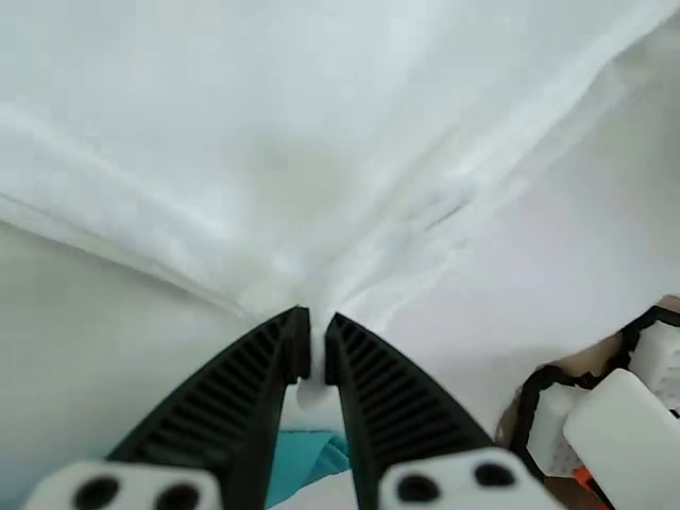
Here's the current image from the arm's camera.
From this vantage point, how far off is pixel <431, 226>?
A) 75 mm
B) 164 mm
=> B
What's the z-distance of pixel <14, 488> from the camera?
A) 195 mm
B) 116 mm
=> A
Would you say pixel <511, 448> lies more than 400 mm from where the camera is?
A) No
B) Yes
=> A
